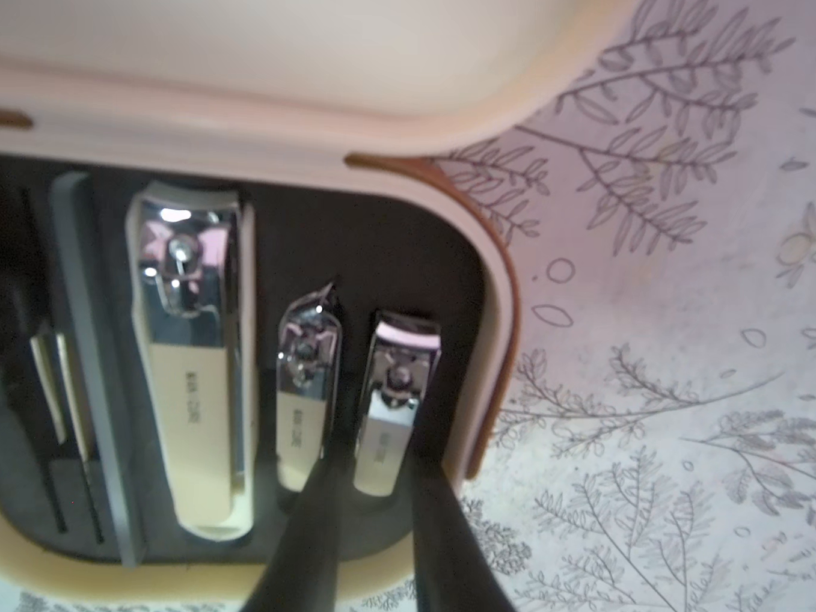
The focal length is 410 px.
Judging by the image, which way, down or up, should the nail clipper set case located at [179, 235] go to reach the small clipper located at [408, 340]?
down
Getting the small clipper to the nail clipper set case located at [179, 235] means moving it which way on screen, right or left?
left
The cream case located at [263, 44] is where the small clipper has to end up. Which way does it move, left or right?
left
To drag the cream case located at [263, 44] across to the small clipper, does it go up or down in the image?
down
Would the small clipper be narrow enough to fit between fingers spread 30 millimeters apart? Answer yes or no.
yes
